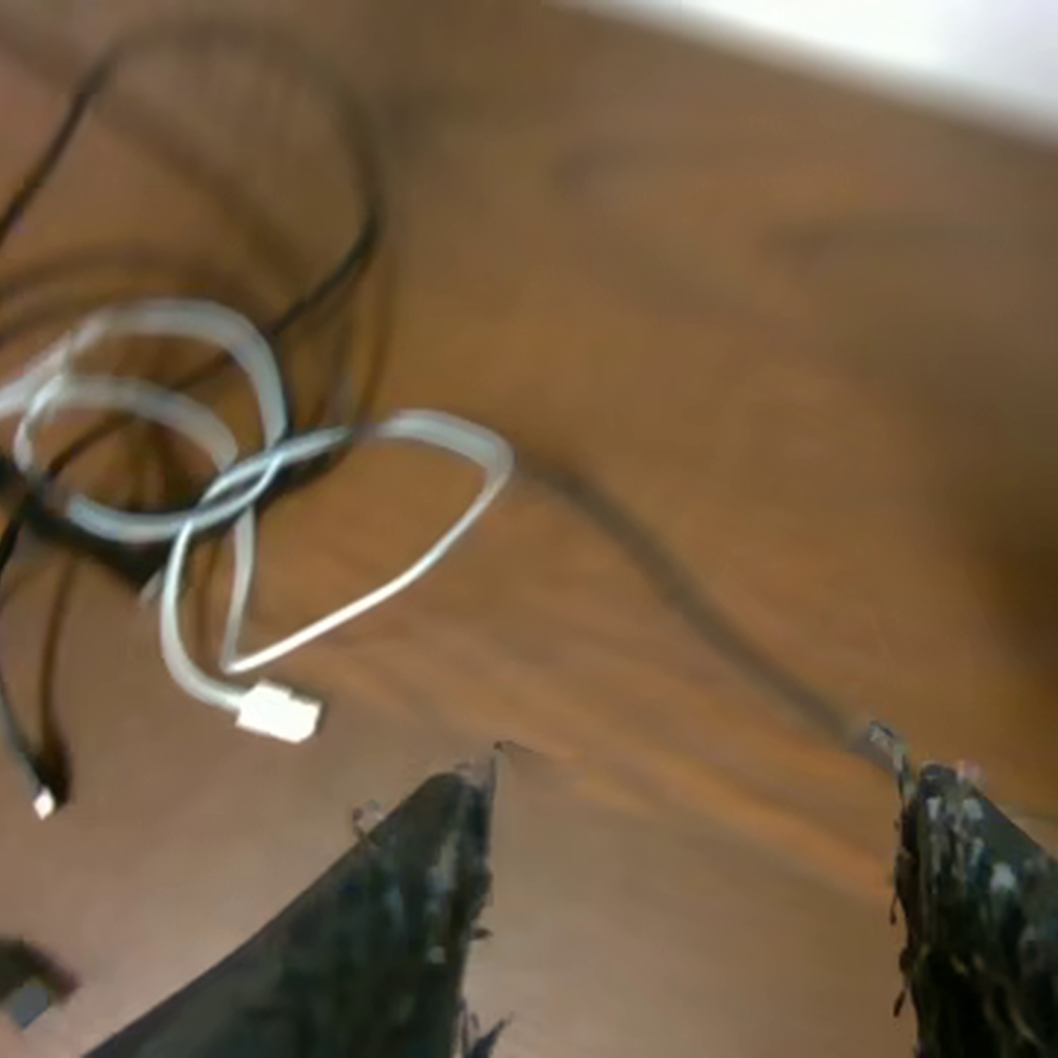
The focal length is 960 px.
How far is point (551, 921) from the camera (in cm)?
32.3
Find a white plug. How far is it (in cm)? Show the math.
Position in the image: (280, 715)
Edge pixels: (243, 701), (315, 725)
Span in pixels = √((315 − 243)² + (725 − 701)²) = 76 px
Real span ≈ 2.9 cm
Depth = focal length × real span / span in pixels = 960 × 2.9 / 76 = 36.6 cm
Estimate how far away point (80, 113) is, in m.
0.434
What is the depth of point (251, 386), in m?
0.388
